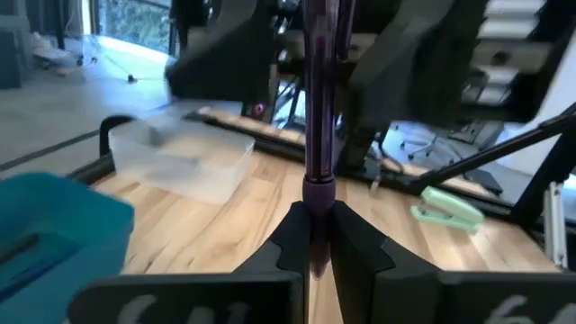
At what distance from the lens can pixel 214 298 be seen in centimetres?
3.6

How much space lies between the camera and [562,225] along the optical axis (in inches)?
20.34

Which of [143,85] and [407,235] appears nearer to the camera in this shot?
[407,235]

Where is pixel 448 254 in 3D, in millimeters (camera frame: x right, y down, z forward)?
(241, 137, 443)

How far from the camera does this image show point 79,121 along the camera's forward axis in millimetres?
2206

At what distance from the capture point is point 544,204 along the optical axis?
54.5cm

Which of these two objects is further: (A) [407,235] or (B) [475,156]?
(B) [475,156]

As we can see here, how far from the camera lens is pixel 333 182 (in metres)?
0.098

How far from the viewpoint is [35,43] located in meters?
2.888

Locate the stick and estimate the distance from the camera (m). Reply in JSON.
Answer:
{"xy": [317, 194], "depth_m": 0.095}

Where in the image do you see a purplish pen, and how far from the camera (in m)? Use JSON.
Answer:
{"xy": [317, 99], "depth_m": 0.086}

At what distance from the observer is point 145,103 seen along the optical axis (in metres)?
2.844

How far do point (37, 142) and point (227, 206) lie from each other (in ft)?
6.836

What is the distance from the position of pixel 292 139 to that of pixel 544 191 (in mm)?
509

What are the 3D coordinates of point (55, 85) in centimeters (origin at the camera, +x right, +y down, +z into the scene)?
(-222.1, -74.4, 271.6)

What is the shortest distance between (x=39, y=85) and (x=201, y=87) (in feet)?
11.457

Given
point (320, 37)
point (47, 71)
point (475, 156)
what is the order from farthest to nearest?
point (47, 71) > point (475, 156) > point (320, 37)

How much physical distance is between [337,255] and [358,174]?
52.0 centimetres

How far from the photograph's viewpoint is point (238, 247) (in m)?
0.352
